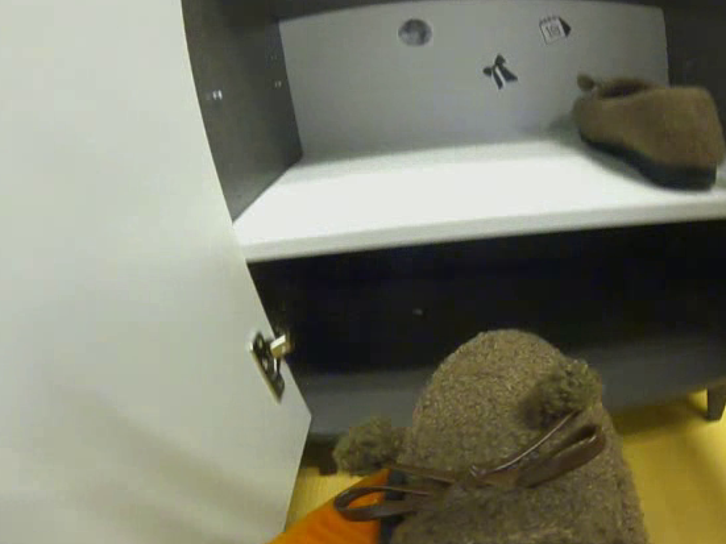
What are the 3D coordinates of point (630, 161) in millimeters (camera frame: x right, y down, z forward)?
(221, -107, 289)

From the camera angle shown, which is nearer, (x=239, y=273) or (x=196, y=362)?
(x=196, y=362)

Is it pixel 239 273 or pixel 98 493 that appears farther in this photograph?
pixel 239 273

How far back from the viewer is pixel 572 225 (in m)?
0.247

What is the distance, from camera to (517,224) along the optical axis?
25.2 centimetres

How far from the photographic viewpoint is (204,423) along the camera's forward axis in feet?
0.680

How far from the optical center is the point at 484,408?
0.127 metres

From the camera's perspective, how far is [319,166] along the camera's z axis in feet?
1.465

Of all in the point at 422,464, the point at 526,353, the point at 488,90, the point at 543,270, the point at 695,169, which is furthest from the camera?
the point at 543,270

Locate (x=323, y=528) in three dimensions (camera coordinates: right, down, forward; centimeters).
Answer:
(-1.3, 7.9, 9.5)

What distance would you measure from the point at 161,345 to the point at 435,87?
434mm

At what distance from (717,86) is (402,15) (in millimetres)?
377

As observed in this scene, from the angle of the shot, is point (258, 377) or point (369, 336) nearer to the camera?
point (258, 377)

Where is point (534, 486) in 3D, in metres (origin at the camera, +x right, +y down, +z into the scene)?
(0.043, 0.064, 0.090)

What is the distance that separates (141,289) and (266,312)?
142 millimetres

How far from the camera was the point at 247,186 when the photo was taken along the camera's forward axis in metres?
0.344

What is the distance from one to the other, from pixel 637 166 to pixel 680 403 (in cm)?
34.5

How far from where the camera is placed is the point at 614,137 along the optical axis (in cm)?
29.2

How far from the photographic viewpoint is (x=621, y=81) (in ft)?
0.909

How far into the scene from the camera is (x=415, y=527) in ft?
0.281

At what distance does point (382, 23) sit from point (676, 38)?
375 mm

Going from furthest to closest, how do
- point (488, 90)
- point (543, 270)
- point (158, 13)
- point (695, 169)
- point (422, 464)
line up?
point (543, 270)
point (488, 90)
point (695, 169)
point (158, 13)
point (422, 464)

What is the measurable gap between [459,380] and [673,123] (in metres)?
0.249
